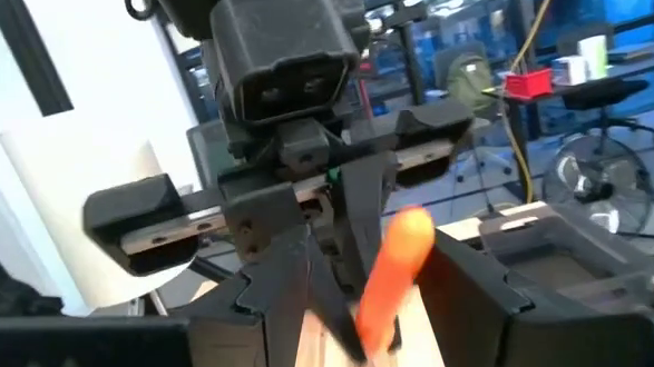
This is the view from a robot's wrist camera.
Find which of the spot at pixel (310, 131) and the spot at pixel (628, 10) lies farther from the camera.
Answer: The spot at pixel (628, 10)
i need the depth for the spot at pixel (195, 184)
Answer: 3.02 m
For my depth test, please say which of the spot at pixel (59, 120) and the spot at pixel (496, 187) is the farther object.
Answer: The spot at pixel (496, 187)
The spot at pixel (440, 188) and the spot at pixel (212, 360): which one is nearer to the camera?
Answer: The spot at pixel (212, 360)
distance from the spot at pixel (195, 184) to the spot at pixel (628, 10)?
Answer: 4.40 m
